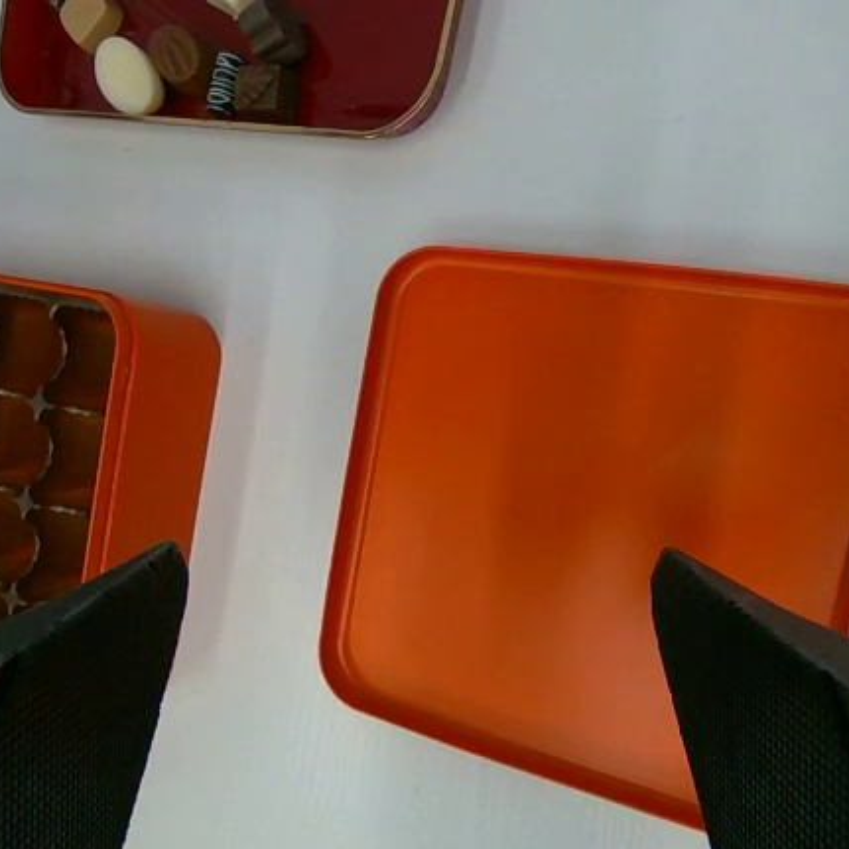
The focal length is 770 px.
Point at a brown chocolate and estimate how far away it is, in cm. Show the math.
Position in the image: (266, 93)
Edges: (236, 90), (297, 96)
Size in the image = √((297 − 236)² + (96 − 90)²) = 61 px
Actual size ≈ 2.5 cm
Distance from the camera = focal length × actual size ÷ size in the image = 770 × 2.5 ÷ 61 = 31.6 cm
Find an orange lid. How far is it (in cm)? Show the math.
Position in the image: (570, 418)
Edges: (565, 782), (653, 267)
Size in the image = √((653 − 565)² + (782 − 267)²) = 522 px
Actual size ≈ 18.8 cm
Distance from the camera = focal length × actual size ÷ size in the image = 770 × 18.8 ÷ 522 = 27.7 cm
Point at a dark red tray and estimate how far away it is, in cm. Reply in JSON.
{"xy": [373, 73], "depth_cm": 30.9}
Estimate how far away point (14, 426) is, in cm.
33.8
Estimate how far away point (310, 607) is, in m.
0.329
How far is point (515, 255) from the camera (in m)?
0.286
